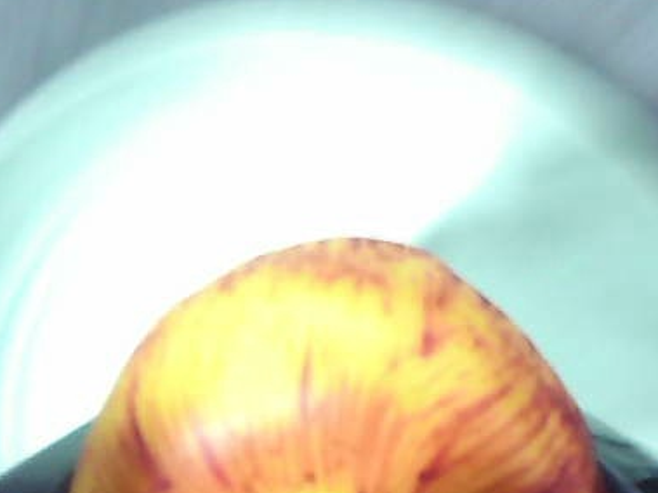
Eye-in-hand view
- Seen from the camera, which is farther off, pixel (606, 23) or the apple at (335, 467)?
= pixel (606, 23)
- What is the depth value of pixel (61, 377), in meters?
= 0.196
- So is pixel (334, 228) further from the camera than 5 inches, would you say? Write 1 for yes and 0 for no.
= 1
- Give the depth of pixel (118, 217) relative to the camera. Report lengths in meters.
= 0.195
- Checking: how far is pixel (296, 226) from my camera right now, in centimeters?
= 19.1
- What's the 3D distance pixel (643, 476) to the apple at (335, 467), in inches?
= 1.9
